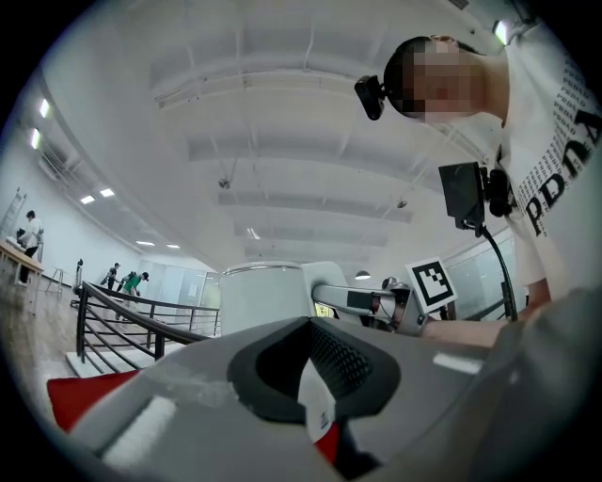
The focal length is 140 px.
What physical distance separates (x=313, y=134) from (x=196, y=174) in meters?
2.552

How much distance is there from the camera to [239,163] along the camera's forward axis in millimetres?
2405

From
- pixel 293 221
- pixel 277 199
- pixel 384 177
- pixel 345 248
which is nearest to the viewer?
pixel 384 177

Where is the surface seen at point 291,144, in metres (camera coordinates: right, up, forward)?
(-0.225, 1.671, 2.115)

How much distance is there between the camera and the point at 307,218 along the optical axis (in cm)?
405.3

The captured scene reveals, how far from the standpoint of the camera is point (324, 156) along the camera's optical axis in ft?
7.497

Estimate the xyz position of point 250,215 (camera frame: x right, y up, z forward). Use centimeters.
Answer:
(-156.8, 80.3, 393.7)

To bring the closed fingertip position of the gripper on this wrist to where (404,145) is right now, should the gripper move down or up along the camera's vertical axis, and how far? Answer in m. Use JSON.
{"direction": "up", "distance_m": 1.770}

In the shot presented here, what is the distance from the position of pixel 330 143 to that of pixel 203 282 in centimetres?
654.5

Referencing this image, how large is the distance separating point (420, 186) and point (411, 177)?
0.475 m

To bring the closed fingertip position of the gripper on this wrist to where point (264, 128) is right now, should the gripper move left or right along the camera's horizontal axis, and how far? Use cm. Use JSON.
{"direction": "left", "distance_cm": 63.2}

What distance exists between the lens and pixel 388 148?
6.595 feet

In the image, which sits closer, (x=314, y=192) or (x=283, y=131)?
(x=283, y=131)

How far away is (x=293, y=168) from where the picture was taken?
258.8 cm

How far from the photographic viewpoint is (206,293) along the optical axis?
496.9cm

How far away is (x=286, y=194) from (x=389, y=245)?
428.9 centimetres

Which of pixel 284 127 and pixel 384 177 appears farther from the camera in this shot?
pixel 384 177

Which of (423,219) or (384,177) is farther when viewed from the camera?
(423,219)

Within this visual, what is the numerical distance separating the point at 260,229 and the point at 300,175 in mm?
2471

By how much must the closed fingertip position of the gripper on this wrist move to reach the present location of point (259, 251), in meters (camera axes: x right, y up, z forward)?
(-1.887, -0.335, 5.596)

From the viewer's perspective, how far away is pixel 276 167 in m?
2.542

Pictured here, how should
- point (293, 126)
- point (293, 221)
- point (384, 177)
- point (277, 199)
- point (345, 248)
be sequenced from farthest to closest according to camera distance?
point (345, 248) → point (293, 221) → point (277, 199) → point (384, 177) → point (293, 126)

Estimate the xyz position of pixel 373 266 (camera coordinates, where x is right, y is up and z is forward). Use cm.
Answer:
(329.5, -115.7, 624.5)

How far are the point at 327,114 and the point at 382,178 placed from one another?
1733mm

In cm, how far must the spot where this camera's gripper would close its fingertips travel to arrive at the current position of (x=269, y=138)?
266.4

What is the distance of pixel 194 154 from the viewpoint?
2.065 meters

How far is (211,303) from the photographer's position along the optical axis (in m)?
4.835
